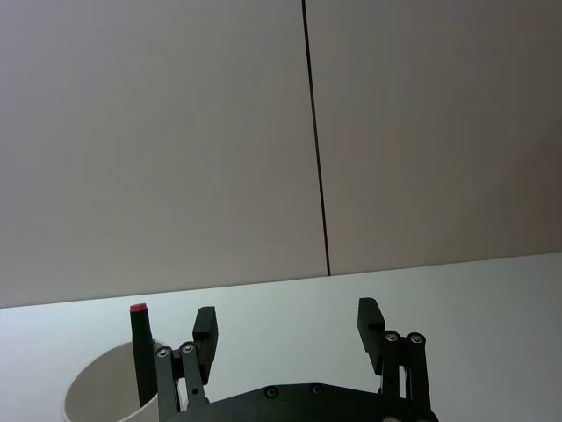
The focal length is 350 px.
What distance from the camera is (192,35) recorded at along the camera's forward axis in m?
0.433

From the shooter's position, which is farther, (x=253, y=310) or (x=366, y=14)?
(x=253, y=310)

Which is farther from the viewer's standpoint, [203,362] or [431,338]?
[431,338]

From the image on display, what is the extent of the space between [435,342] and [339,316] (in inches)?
4.94

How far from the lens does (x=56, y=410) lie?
41.1 centimetres

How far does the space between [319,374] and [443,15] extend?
452 mm

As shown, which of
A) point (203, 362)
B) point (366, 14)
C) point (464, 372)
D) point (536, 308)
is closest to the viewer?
point (203, 362)

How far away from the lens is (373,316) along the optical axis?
0.158 metres

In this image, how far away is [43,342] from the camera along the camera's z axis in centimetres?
52.1

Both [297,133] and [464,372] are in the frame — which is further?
[297,133]

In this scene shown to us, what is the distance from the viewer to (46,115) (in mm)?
479

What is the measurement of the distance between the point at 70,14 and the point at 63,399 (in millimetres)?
432

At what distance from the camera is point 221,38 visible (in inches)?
17.03

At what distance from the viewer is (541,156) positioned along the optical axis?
1.559 ft

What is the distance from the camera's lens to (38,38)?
17.26 inches

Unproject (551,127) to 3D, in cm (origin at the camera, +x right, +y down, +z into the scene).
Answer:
(36.4, -11.2, 45.9)

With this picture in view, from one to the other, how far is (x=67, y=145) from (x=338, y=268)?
453 mm

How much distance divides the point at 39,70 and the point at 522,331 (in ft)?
2.305

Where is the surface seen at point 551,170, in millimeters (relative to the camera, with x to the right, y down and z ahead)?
(384, -58, 482)

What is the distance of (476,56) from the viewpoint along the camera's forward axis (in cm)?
42.8

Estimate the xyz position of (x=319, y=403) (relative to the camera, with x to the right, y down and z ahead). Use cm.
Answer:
(1.3, 6.3, 11.2)

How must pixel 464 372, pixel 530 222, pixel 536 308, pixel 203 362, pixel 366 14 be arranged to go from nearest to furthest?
pixel 203 362 → pixel 464 372 → pixel 366 14 → pixel 536 308 → pixel 530 222

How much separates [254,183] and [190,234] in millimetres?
136
